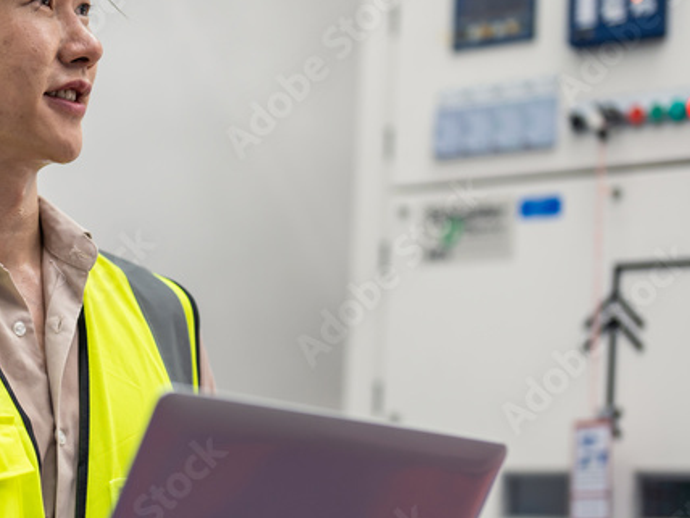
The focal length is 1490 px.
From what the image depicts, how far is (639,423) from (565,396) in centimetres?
15

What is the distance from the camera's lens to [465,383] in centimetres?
292

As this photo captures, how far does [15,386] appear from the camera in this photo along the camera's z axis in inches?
51.1

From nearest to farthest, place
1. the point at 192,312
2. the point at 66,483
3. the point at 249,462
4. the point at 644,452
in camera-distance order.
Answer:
1. the point at 249,462
2. the point at 66,483
3. the point at 192,312
4. the point at 644,452

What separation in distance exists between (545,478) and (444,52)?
0.88 meters

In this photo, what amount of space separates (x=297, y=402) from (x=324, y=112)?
725 mm

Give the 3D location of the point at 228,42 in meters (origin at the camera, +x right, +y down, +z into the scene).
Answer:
(-0.27, -0.49, 3.39)

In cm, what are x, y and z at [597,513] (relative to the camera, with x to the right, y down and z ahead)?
(45, 45, 270)

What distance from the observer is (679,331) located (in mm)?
2724

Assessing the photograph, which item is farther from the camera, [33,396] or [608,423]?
[608,423]

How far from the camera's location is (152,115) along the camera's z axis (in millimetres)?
3163

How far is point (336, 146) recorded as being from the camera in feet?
12.4

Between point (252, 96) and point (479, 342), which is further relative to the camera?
point (252, 96)

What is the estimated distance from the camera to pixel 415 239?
3039 mm

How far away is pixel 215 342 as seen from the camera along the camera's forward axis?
3.33m

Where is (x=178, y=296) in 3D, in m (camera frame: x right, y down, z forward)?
(-0.17, 0.04, 1.51)

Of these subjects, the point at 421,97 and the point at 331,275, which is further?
the point at 331,275

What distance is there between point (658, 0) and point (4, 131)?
1.76 metres

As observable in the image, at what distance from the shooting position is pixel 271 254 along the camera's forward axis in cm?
352

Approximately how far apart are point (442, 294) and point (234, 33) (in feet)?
2.80

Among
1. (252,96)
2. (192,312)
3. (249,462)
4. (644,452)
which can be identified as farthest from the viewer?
(252,96)

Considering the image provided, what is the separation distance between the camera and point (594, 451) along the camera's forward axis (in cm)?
273

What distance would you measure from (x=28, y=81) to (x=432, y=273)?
5.68 ft
